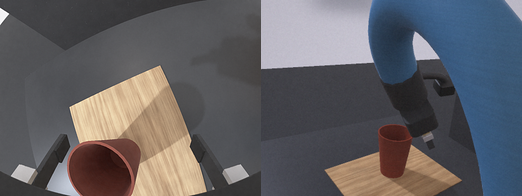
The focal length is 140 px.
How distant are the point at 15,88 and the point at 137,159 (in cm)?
251.7

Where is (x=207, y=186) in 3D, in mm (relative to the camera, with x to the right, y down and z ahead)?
(142, 162, 183)

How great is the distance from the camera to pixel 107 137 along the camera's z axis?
240 mm

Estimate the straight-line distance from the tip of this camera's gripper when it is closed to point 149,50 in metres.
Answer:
0.197

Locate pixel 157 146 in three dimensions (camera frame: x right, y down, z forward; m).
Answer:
(0.045, 0.082, 0.216)

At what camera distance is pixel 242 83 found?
19.3cm

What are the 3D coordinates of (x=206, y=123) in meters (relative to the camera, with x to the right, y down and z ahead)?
(0.129, 0.044, 0.203)

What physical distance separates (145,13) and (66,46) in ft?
1.387

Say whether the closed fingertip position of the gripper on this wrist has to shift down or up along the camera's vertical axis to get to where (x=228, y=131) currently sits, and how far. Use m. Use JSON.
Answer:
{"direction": "down", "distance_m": 0.024}

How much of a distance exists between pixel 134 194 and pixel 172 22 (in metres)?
0.351

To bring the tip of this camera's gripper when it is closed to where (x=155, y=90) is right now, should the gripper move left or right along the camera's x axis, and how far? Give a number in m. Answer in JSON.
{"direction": "right", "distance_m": 0.043}

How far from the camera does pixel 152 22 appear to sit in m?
0.253

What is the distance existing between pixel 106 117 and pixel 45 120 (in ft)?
0.565

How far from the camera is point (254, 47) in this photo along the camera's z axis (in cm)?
19.0

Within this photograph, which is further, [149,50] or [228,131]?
[149,50]

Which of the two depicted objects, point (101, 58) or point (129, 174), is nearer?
point (129, 174)

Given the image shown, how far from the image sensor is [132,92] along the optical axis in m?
0.240

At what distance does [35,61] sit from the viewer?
5.326ft

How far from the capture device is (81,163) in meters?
0.157

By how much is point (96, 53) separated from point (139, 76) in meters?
0.113

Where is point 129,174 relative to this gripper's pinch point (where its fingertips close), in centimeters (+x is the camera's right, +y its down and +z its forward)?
(-0.1, 8.4, 8.9)

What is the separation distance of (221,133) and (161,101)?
12.5 cm

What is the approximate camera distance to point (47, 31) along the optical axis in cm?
46.2

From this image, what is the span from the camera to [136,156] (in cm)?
16.6
